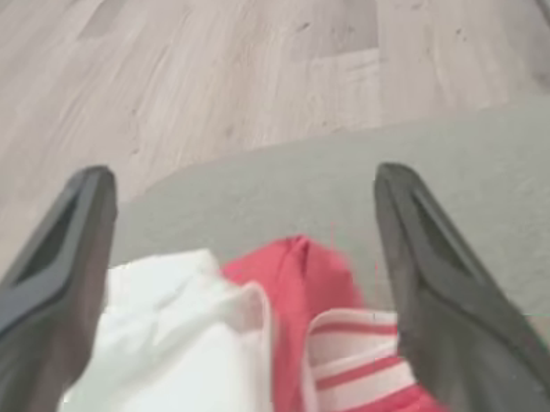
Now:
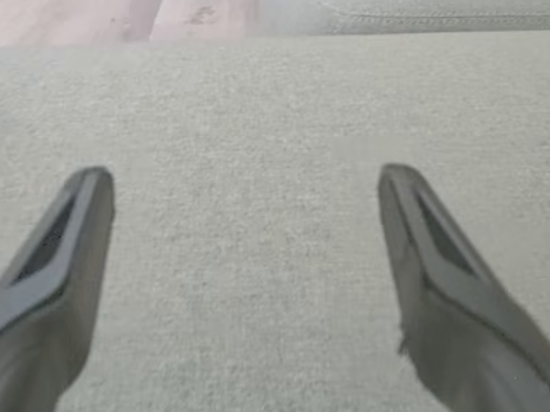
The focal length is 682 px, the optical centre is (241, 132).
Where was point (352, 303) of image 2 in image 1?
out of view
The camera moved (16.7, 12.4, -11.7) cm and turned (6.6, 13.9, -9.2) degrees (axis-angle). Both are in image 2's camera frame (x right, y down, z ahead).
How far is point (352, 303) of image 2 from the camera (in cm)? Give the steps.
Same point in image 1: out of view, so can't triangulate
Depth ≈ 24.1 cm
